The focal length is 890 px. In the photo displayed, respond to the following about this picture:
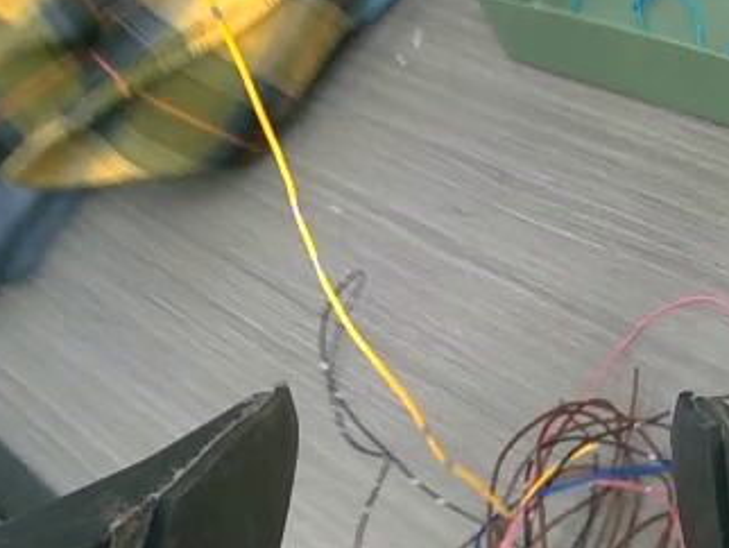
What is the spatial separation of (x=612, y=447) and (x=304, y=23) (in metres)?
0.290

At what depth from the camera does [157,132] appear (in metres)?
0.505

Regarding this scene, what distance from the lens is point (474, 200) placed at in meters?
0.471

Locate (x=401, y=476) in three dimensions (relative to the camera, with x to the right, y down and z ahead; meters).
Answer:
(0.018, 0.097, 0.423)

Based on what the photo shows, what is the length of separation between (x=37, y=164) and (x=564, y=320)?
0.298 meters

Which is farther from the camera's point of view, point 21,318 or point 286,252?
point 21,318

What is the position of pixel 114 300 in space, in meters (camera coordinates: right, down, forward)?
(-0.147, 0.016, 0.557)

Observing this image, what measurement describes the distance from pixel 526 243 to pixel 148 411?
22.9 centimetres

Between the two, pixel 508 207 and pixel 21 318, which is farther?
pixel 21 318

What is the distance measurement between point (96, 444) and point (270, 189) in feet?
0.572

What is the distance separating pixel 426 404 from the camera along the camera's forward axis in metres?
0.433

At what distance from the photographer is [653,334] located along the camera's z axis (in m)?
0.395

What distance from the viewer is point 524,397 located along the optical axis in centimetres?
41.1

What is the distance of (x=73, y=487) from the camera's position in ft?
1.675

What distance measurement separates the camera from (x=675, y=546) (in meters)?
0.350

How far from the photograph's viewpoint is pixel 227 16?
0.494 m

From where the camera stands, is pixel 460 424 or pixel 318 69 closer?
pixel 460 424

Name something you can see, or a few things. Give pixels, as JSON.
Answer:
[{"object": "yellow cable", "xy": [241, 66]}]
